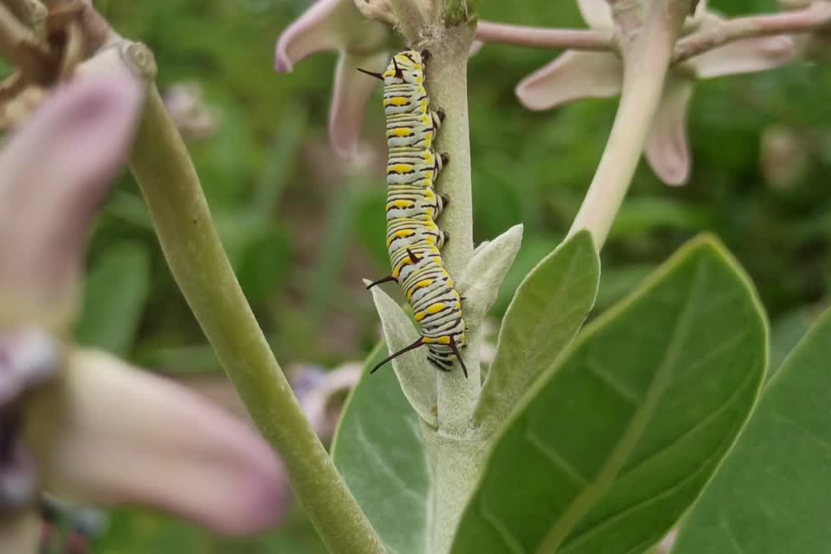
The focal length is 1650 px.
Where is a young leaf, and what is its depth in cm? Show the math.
Position in the image: (386, 461)
Opposite edges: (369, 357), (407, 553)
Span in the image = sqrt((407 - 369)^2 + (553 - 357)^2) = 200 px
Real span: about 2.2 cm
Distance = focal length * real span / span in the image = 1650 * 2.2 / 200 = 18.2 cm
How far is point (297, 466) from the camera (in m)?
0.14
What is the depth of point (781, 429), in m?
0.16
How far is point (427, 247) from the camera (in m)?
0.16
